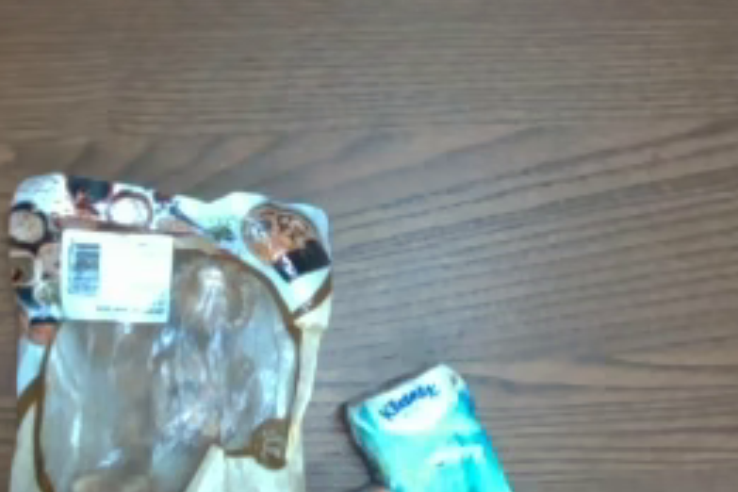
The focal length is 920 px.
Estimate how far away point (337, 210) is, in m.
0.455
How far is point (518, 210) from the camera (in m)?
0.462
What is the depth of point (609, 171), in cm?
46.9
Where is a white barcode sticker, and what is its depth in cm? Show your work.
Location: (114, 261)
Edge pixels: (63, 273), (170, 279)
Span in pixels = sqrt((170 - 63)^2 + (279 - 273)^2) = 107 px
True span ≈ 4.7 cm
Distance from the camera = focal length * true span / span in pixels = 920 * 4.7 / 107 = 40.4 cm
